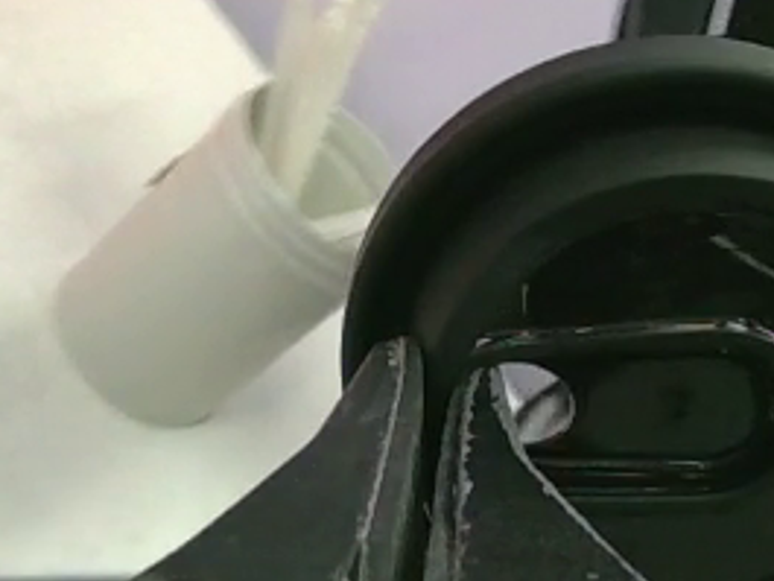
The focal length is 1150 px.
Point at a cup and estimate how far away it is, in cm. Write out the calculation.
Position in the image: (220, 272)
Opposite edges: (97, 391), (363, 125)
Span in the image = sqrt((363 - 97)^2 + (391 - 125)^2) = 376 px
Physical span ≈ 18.4 cm
Distance = focal length * physical span / span in the image = 1150 * 18.4 / 376 = 56.3 cm
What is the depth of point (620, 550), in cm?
15.2
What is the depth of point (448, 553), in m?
0.084
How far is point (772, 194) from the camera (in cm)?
13.2
